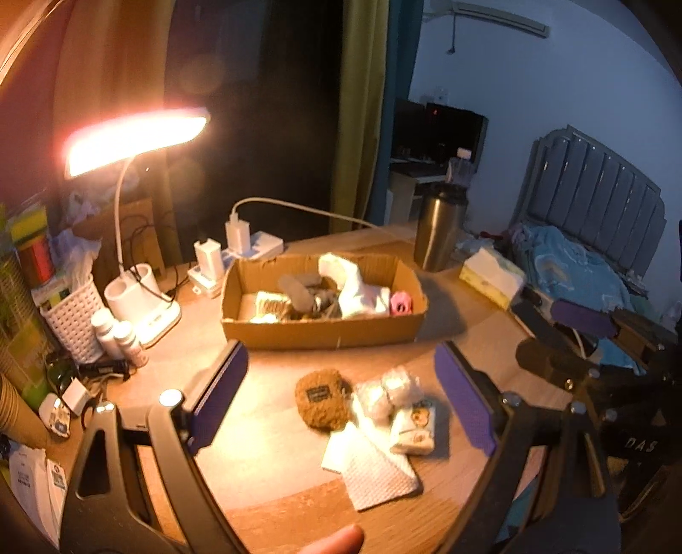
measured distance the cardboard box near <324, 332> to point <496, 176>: 205.3cm.
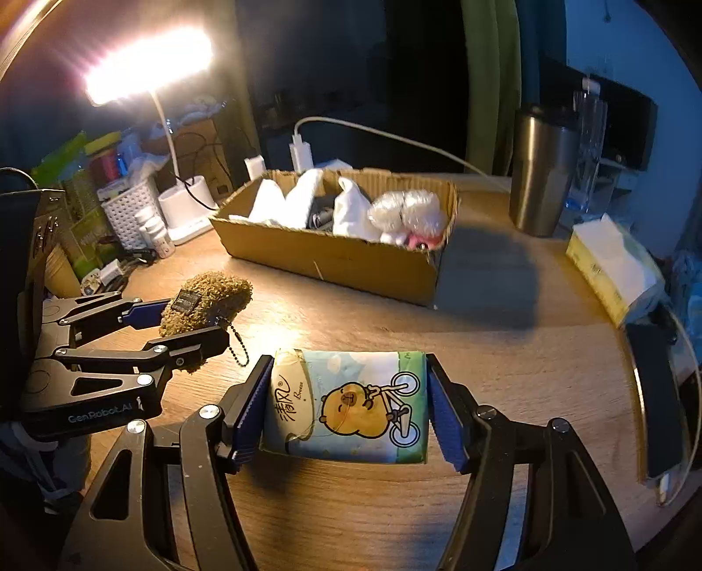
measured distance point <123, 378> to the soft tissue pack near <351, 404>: 9.8cm.
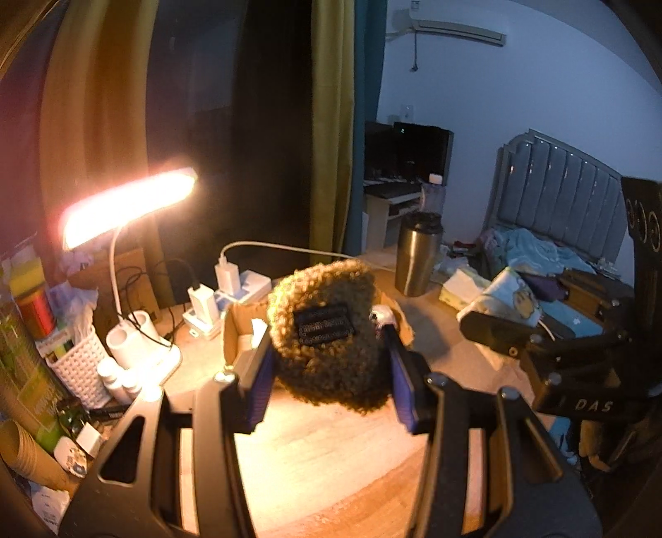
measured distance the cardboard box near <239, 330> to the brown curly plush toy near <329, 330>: 34.3cm.
